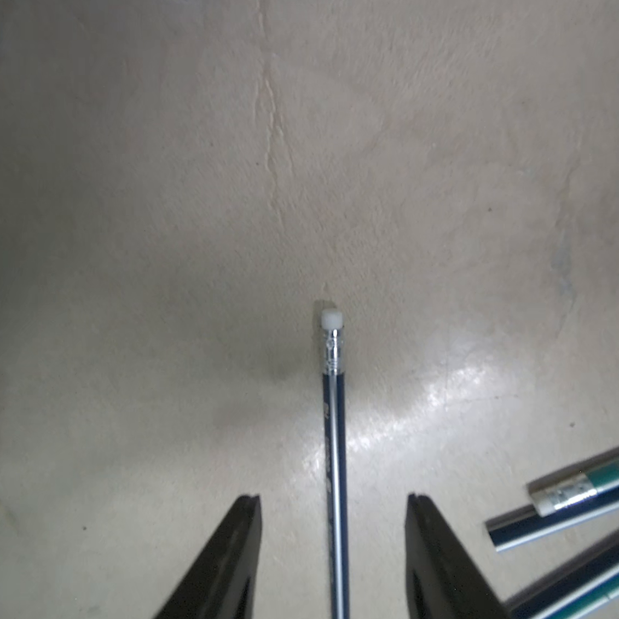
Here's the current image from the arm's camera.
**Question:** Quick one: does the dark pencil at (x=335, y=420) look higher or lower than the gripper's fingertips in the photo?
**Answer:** higher

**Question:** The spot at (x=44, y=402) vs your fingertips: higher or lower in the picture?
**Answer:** higher

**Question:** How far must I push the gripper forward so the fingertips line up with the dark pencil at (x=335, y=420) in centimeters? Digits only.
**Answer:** 3.1

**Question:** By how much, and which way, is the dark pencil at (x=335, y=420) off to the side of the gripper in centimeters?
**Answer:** 0.2 to the left

